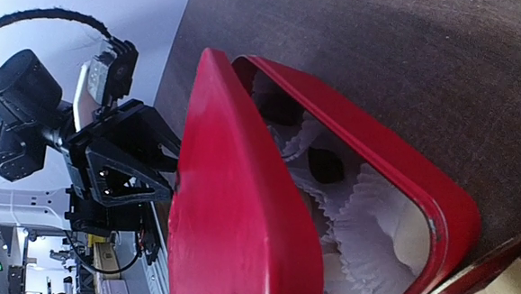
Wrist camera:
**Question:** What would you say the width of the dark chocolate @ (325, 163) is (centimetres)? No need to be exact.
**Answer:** 2 cm

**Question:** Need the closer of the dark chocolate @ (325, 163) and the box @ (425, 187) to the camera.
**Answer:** the box

